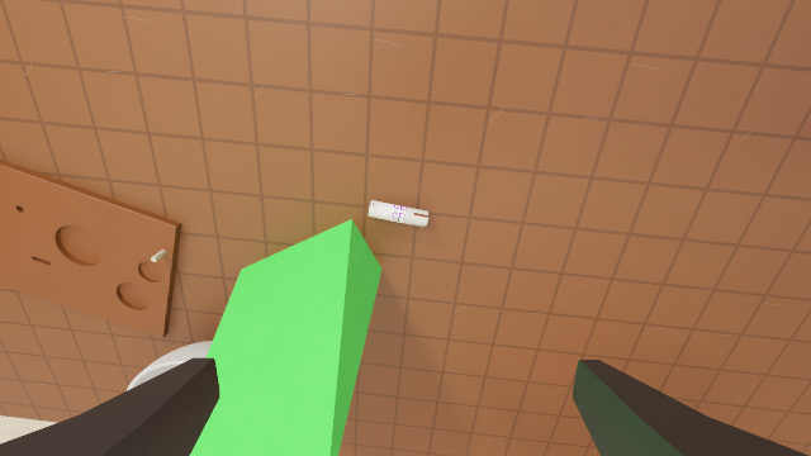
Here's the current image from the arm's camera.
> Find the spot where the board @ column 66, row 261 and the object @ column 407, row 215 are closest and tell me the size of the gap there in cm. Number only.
18
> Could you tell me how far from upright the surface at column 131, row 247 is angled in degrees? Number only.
90
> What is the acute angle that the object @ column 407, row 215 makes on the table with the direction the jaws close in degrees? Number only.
10
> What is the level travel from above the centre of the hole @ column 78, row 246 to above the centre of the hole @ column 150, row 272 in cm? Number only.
7
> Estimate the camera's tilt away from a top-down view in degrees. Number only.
26
